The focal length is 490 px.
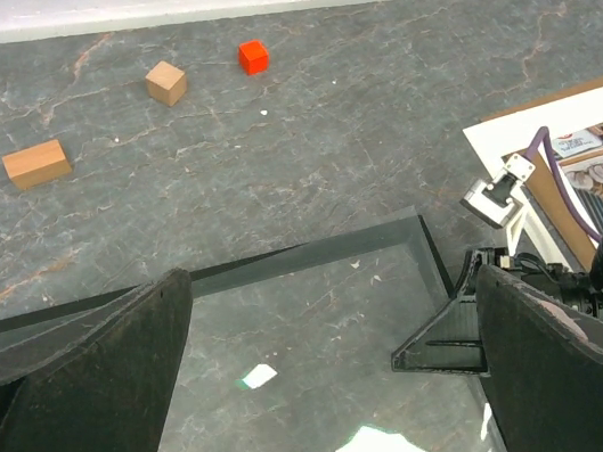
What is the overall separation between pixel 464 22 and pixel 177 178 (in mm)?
451

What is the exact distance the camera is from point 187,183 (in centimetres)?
50.7

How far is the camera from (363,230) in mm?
498

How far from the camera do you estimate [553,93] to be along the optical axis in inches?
24.68

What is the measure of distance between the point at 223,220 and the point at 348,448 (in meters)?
0.24

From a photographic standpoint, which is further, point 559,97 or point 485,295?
point 559,97

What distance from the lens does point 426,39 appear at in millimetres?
640

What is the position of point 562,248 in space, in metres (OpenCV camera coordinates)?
(0.291, 0.025, 0.527)

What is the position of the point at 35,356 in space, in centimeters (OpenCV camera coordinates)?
(-4.5, 2.2, 8.7)

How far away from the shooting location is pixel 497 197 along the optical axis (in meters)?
0.38

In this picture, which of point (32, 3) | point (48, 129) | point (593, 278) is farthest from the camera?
point (32, 3)

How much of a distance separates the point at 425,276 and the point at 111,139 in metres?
0.35

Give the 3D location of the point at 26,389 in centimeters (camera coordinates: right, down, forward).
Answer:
(-3.9, 2.4, 7.4)

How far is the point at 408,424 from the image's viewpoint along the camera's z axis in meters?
0.43

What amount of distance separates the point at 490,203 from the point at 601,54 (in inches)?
18.15

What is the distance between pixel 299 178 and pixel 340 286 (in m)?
0.12

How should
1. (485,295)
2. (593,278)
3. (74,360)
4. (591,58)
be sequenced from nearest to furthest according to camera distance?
(74,360) < (485,295) < (593,278) < (591,58)

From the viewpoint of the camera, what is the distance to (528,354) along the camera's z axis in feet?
0.34

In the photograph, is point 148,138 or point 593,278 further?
point 148,138

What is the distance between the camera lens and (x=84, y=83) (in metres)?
0.54

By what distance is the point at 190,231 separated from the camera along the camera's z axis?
48.6 cm

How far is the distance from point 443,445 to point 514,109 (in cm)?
41.3

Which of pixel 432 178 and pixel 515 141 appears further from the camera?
pixel 515 141
